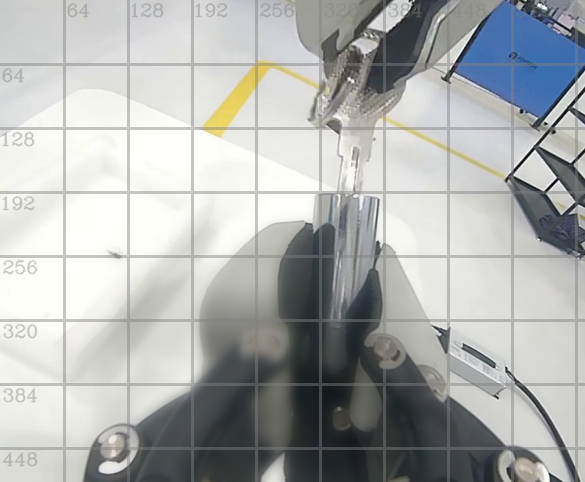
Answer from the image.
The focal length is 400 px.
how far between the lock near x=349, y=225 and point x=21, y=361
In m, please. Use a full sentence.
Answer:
The Euclidean distance from the lock near x=349, y=225 to point x=21, y=361 measures 0.325 metres.
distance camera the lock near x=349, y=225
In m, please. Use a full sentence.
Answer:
The lock near x=349, y=225 is at a depth of 0.107 metres.
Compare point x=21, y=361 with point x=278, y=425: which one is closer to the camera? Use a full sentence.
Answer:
Depth-wise, of point x=21, y=361 and point x=278, y=425, the nearer is point x=278, y=425.
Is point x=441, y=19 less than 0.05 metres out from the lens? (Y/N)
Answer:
N
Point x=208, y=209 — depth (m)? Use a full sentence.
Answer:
The distance from the camera to point x=208, y=209 is 0.478 metres.
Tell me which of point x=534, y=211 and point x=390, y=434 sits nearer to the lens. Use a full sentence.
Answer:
Measured from the camera, the closer of point x=534, y=211 and point x=390, y=434 is point x=390, y=434.
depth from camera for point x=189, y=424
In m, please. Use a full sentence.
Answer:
The distance from the camera to point x=189, y=424 is 0.071 metres.
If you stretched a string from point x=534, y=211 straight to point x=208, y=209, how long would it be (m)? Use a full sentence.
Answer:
Going straight from point x=534, y=211 to point x=208, y=209 covers 2.934 metres.
